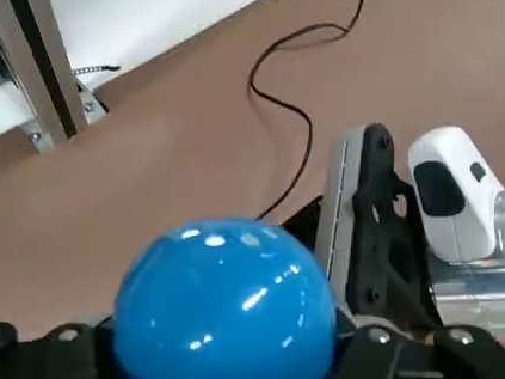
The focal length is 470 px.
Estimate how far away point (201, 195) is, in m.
0.465
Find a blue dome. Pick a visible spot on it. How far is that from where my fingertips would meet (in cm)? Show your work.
Where the fingertips would meet: at (239, 287), depth ≈ 15.6 cm
Blue dome: at (226, 315), depth ≈ 10.2 cm
Forward = object depth - fingertip depth = 10.2 - 15.6 = -5.4 cm
Right of the fingertips ≈ 0.0 cm
Down from the fingertips ≈ -1.1 cm
Total distance = sqrt(forward^2 + right^2 + down^2) = sqrt((-5.4)^2 + 0.0^2 + (-1.1)^2) = 5.5 cm
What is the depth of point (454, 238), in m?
0.249
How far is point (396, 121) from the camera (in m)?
0.550
